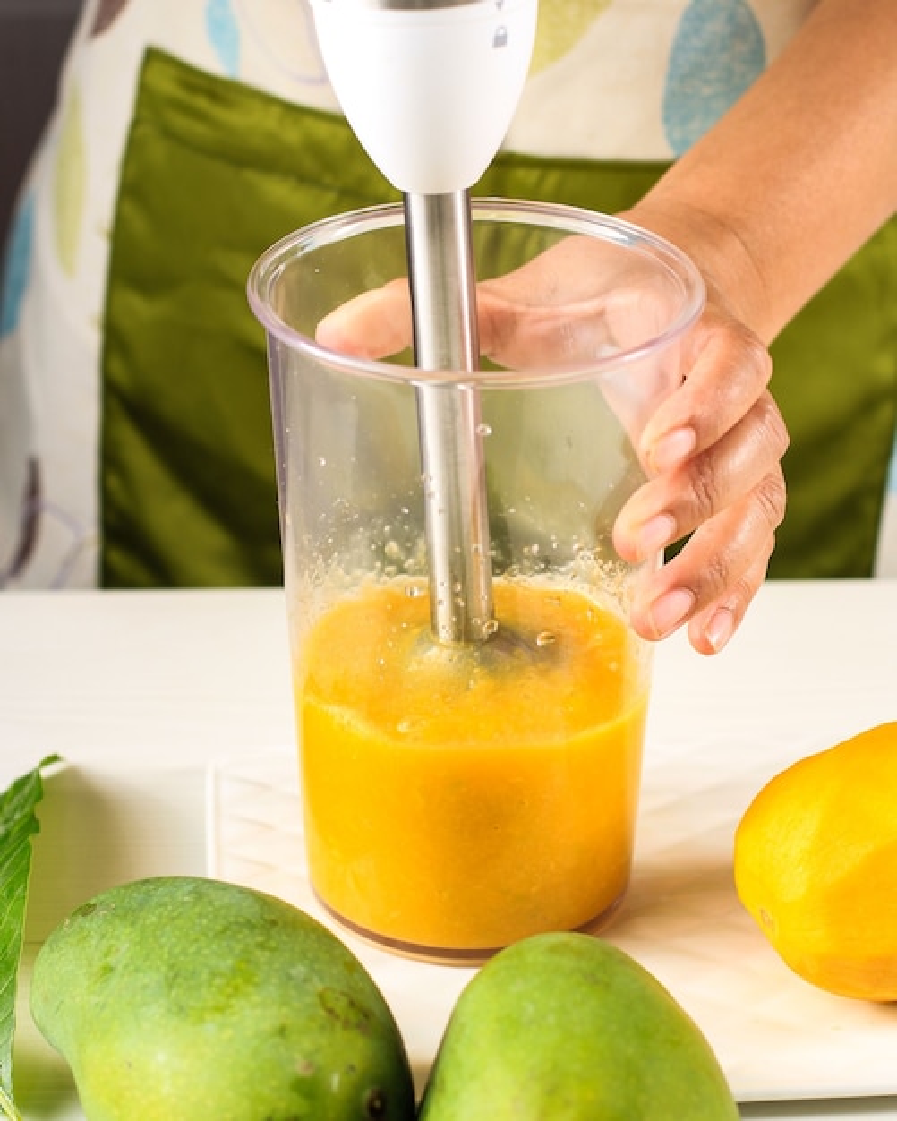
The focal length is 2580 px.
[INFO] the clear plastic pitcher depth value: 23.0 inches.
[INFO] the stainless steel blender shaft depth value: 21.9 inches.
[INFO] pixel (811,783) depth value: 23.2 inches.
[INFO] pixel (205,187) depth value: 34.2 inches.
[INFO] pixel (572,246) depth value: 24.0 inches.
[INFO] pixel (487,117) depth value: 20.7 inches.
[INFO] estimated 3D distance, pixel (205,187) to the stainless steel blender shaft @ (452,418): 13.3 inches.
